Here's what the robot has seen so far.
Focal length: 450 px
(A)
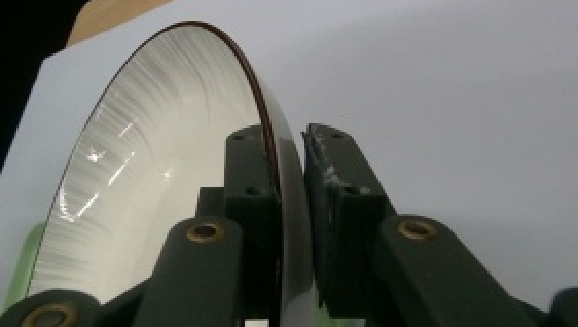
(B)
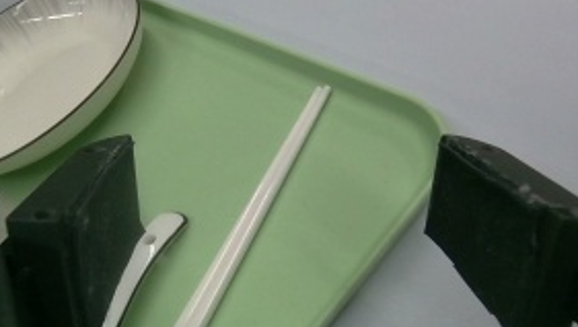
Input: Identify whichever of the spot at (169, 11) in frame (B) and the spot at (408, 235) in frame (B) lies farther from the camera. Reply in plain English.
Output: In terms of distance to the camera, between the spot at (169, 11) in frame (B) and the spot at (408, 235) in frame (B) the larger belongs to the spot at (169, 11) in frame (B).
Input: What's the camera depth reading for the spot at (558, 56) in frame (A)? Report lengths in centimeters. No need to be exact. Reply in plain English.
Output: Looking through the camera, the spot at (558, 56) in frame (A) is about 19 cm away.
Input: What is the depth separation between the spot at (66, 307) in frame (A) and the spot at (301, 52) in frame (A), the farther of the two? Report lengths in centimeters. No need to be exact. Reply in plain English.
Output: The depth of the spot at (301, 52) in frame (A) minus the depth of the spot at (66, 307) in frame (A) comes out to 23 cm.
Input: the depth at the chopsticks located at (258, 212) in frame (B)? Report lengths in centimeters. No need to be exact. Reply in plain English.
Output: Along the camera's viewing axis, the chopsticks located at (258, 212) in frame (B) is 20 cm out.
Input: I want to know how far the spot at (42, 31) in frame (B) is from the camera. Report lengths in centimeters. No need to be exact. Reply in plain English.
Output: Along the camera's viewing axis, the spot at (42, 31) in frame (B) is 34 cm out.
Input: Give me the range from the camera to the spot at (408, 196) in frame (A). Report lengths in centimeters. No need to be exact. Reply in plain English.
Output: Looking through the camera, the spot at (408, 196) in frame (A) is about 20 cm away.
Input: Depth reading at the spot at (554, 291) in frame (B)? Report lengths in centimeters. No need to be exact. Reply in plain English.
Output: The camera depth at the spot at (554, 291) in frame (B) is 8 cm.
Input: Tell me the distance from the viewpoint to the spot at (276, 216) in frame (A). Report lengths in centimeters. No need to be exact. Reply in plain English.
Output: The camera's distance to the spot at (276, 216) in frame (A) comes out to 8 cm.
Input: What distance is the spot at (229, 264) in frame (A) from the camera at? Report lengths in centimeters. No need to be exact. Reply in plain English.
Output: Relative to the camera, the spot at (229, 264) in frame (A) sits at a depth of 7 cm.
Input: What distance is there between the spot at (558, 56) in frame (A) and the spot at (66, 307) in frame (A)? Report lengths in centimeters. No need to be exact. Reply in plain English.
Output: The segment joining the spot at (558, 56) in frame (A) and the spot at (66, 307) in frame (A) has a length of 20 cm.
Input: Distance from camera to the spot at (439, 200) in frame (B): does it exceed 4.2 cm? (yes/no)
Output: yes
